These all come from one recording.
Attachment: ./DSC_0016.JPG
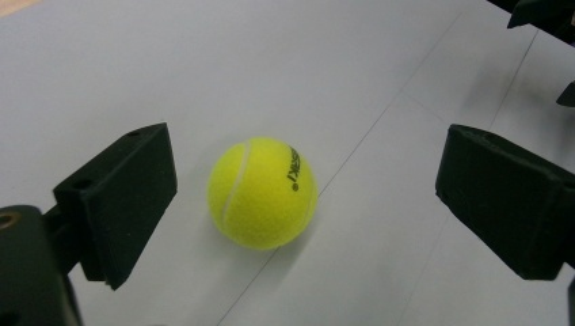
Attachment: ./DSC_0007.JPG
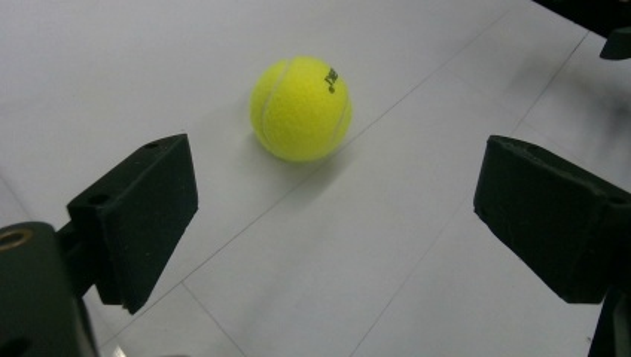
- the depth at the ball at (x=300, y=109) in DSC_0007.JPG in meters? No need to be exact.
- 0.18 metres.
